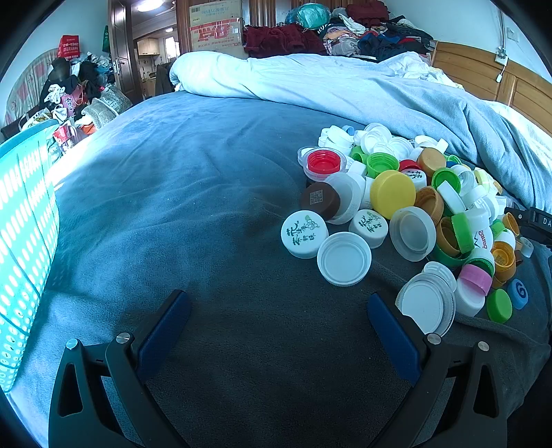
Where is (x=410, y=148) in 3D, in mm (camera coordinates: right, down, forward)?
(146, -92, 183)

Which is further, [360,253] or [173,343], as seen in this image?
[360,253]

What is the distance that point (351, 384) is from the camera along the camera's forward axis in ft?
0.262

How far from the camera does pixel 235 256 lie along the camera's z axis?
133mm

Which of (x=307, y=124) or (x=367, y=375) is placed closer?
(x=367, y=375)

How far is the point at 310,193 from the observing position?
6.41 inches

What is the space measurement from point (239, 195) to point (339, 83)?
1.707 ft

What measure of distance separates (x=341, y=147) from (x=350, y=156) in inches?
0.64

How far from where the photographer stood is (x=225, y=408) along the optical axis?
71mm

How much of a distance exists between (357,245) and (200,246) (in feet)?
0.333

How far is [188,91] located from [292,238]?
0.938m

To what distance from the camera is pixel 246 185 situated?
194 millimetres

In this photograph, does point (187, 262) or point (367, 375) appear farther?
point (187, 262)

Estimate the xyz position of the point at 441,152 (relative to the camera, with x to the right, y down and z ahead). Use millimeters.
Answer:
(166, -81, 153)

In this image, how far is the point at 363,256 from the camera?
0.384 feet

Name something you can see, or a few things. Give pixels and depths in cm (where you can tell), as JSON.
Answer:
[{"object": "dark blue fleece bedspread", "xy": [193, 214], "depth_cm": 16.2}, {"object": "turquoise perforated plastic basket", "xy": [21, 241]}, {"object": "upturned white ribbed lid", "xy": [344, 258], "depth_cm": 11.9}]

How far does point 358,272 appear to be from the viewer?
0.114 m

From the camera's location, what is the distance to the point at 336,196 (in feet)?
0.496
